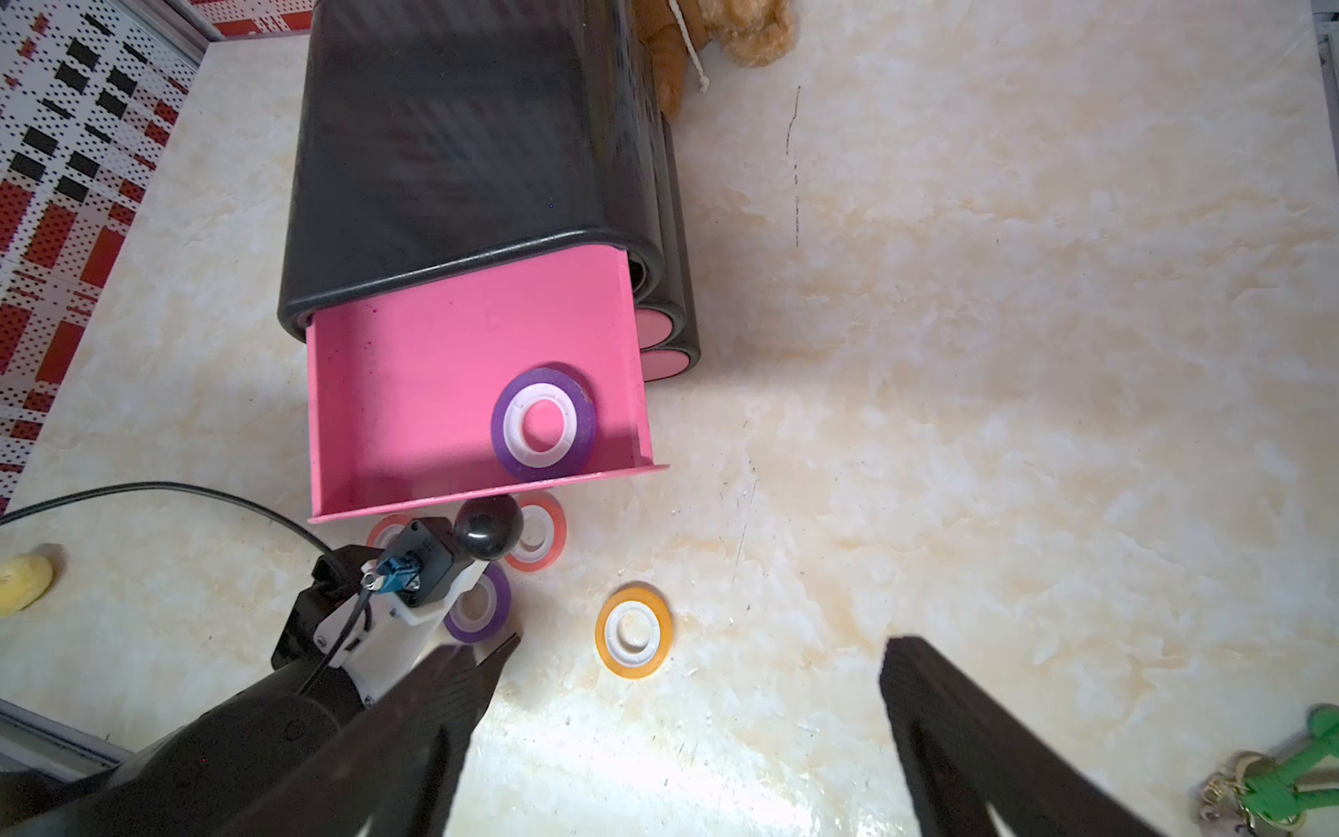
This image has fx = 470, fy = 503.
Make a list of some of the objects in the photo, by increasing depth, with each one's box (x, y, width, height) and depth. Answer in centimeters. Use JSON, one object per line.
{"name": "purple tape roll", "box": [492, 367, 105, 114], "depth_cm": 23.5}
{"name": "black pink drawer unit", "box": [278, 0, 421, 521], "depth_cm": 23.8}
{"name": "yellow object", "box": [596, 586, 77, 93], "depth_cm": 32.4}
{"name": "red tape roll", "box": [506, 492, 62, 81], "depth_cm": 36.3}

